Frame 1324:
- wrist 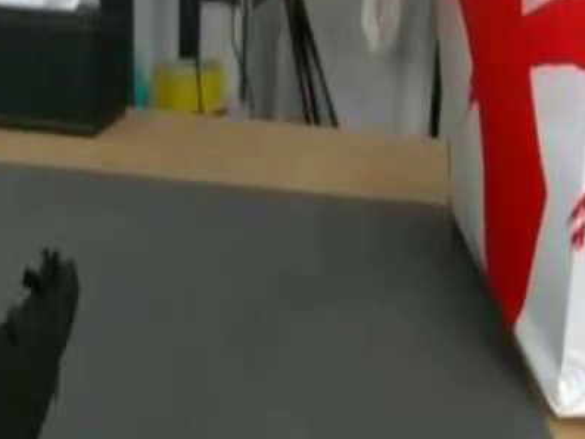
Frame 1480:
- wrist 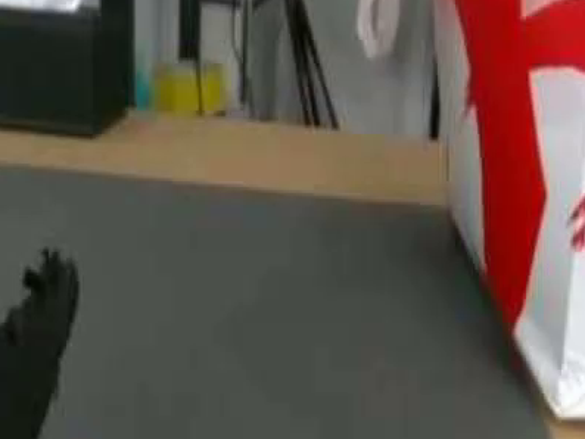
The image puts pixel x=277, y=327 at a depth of 43.8 cm.
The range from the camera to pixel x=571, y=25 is 33.0 cm.
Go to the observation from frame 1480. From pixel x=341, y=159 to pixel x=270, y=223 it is 20.4 cm.
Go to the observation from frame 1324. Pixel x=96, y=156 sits 70.5 cm from the camera.
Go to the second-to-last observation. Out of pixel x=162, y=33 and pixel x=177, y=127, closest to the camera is pixel x=177, y=127.
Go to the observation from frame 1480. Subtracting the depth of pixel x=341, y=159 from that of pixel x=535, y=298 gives -40.9 cm.
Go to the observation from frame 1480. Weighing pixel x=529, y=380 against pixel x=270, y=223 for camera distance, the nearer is pixel x=529, y=380.
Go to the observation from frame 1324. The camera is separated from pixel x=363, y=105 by 307.4 cm.
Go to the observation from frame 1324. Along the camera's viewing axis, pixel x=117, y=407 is 35.6 cm out.
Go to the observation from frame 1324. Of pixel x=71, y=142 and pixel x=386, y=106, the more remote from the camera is pixel x=386, y=106.
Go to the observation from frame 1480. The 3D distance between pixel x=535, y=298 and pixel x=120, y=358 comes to 22.4 cm.
